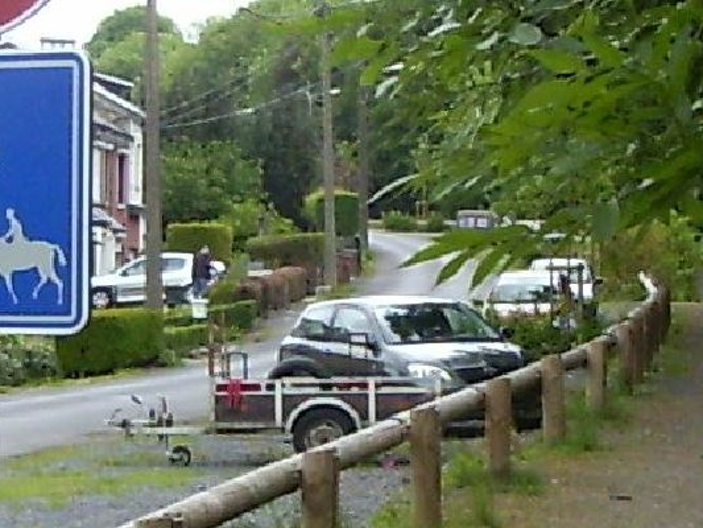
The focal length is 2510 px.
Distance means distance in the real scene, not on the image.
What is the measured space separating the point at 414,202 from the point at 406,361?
1491 cm

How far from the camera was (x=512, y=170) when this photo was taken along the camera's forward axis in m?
5.48

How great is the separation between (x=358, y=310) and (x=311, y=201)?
45.8m

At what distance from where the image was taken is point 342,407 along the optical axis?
19891 mm

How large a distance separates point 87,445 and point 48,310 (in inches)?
734

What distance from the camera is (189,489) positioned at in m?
16.7

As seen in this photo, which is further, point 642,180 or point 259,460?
point 259,460

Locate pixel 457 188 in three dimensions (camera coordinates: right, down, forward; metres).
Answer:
(0.25, -0.18, 5.93)

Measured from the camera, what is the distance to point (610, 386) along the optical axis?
69.9 ft

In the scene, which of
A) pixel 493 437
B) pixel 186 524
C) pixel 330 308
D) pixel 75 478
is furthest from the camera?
pixel 330 308

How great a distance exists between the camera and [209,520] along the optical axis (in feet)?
26.6

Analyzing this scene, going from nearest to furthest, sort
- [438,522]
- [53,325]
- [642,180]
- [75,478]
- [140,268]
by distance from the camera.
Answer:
[53,325]
[642,180]
[438,522]
[75,478]
[140,268]

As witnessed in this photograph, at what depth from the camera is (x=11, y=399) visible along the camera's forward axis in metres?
31.0

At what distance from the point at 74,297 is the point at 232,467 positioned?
1542 cm

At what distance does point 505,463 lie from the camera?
14.2m

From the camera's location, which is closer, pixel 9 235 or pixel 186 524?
pixel 9 235

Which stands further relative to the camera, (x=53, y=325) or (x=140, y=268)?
(x=140, y=268)

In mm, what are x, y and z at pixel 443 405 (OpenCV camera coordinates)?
(478, 734, 12984)

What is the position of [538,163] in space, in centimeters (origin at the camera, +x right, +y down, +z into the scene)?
(41, -22, 549)

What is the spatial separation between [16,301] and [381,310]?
2061cm

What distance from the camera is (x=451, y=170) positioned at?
19.4 feet

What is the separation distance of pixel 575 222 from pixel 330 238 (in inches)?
1904

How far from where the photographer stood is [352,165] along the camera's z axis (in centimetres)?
7488
